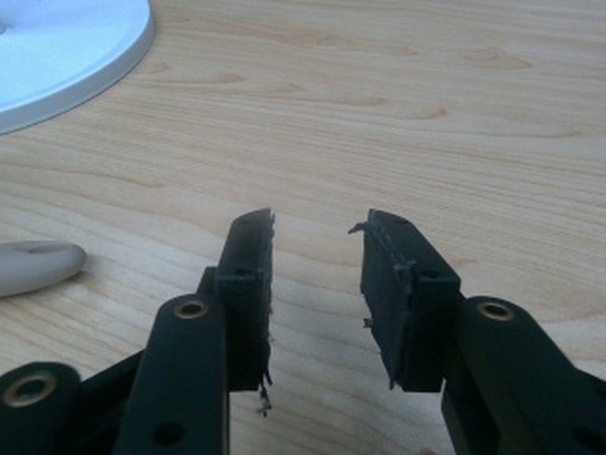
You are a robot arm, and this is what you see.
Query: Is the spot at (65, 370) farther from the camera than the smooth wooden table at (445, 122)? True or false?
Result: False.
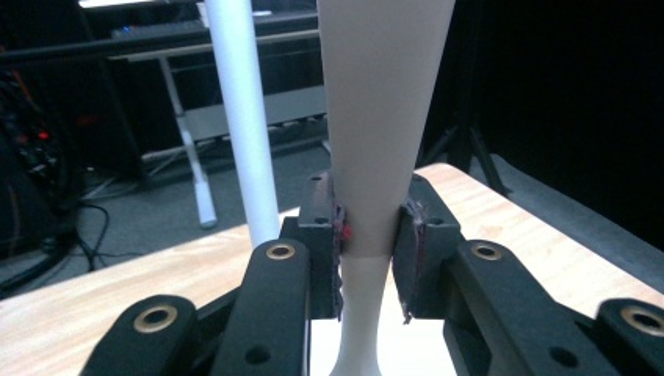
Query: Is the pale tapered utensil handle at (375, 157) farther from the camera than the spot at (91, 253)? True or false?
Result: False.
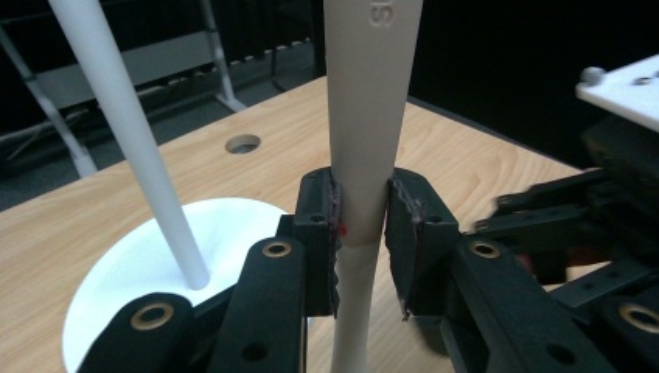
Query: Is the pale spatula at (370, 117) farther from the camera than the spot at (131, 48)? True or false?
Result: False.
